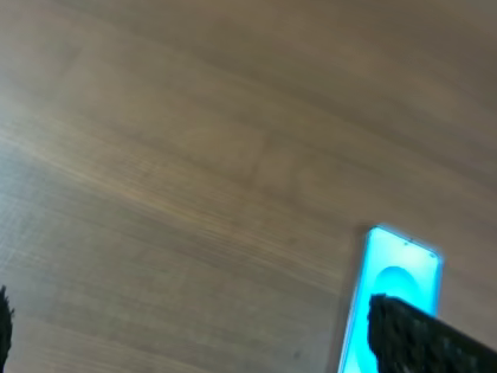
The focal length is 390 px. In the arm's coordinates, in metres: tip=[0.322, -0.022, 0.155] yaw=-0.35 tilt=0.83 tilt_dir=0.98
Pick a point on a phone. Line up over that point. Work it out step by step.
Phone: pixel (400, 272)
Where the gripper would land: (129, 314)
Offset right in the image: about 0.214 m
Offset up in the image: about 0.032 m
Image right, in the arm's axes = (cos(yaw), sin(yaw)) = (cos(-0.35), sin(-0.35)) = (0.939, -0.343)
Image up, in the arm's axes = (-sin(yaw), cos(yaw)) = (0.343, 0.939)
Move = offset right * image right + offset up * image up = 0.214 * (0.939, -0.343) + 0.032 * (0.343, 0.939) = (0.212, -0.043) m
Goal = tip + move = (0.322, -0.022) + (0.212, -0.043) = (0.534, -0.065) m
Distance to move = sqrt(0.212^2 + (-0.043)^2) = 0.216 m
Already lined up (within 0.02 m)? 0.216 >= 0.02, so no
